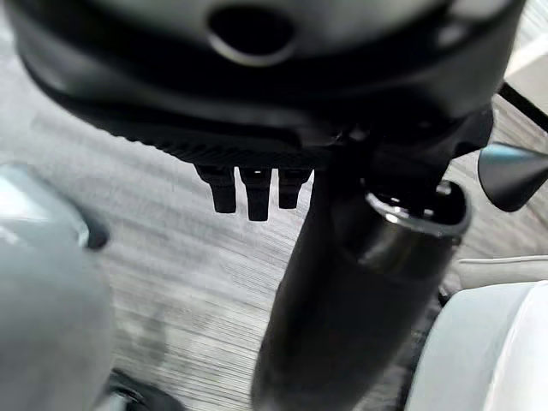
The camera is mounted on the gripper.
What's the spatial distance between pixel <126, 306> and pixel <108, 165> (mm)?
Somewhere around 287 millimetres.
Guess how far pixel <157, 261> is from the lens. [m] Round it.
Roughly 0.55 metres from the viewpoint.
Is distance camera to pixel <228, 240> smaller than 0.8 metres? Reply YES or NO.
YES
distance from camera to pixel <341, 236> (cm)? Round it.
I'd say 6 centimetres.
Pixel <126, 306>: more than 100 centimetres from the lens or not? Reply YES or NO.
NO
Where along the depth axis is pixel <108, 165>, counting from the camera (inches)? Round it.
Pixel <108, 165> sits about 21 inches away.
